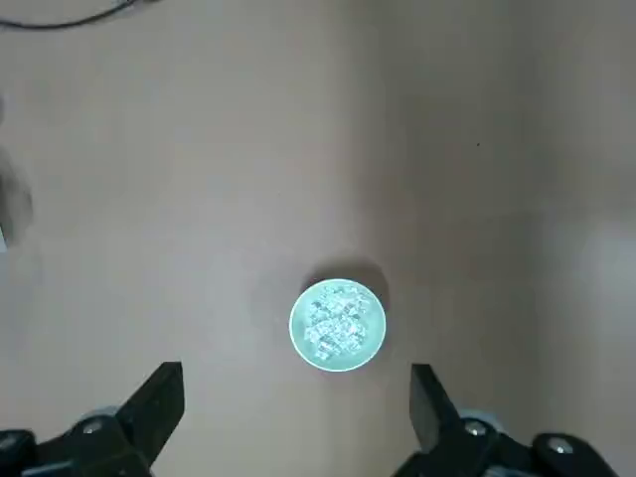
Looking down the gripper's axis, how far ahead of the tips is the small pale green bowl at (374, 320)? Give it in centimetres. Format: JSON
Answer:
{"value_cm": 39.7}
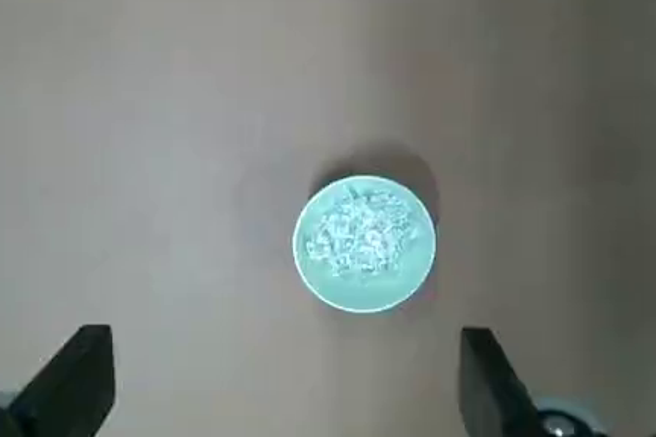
Looking down the gripper's axis, how far ahead of the tips is the small pale green bowl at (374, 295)? Give it in centimetres. Format: JSON
Answer:
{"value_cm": 41.8}
